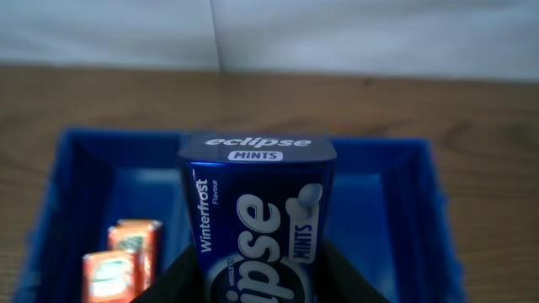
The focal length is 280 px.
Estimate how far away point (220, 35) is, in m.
0.26
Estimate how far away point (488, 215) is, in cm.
30.0
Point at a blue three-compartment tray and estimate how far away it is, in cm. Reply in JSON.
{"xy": [114, 179], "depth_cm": 27.2}
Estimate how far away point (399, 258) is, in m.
0.26
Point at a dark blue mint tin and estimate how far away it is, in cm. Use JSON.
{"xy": [257, 178], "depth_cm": 5.9}
